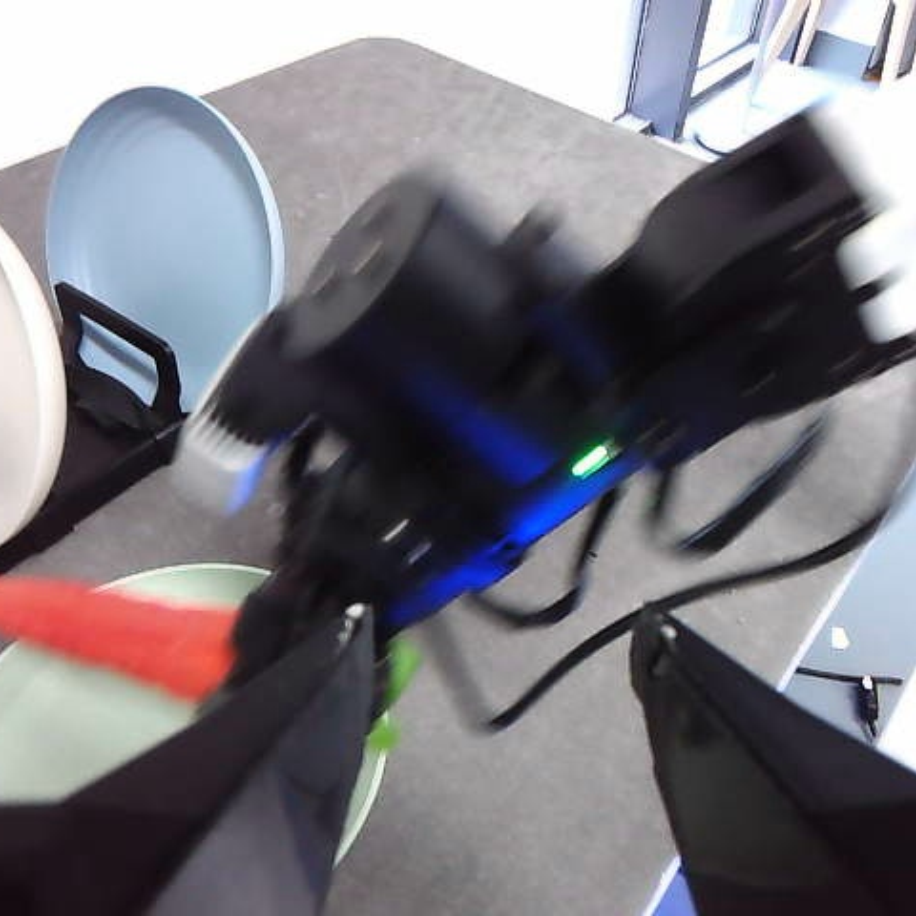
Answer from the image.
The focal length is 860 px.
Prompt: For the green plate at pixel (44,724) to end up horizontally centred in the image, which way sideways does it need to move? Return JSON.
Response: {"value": "right"}

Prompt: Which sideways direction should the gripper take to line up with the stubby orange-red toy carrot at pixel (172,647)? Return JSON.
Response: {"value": "left"}

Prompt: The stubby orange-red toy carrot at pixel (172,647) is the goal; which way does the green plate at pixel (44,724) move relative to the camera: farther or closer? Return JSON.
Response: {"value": "closer"}

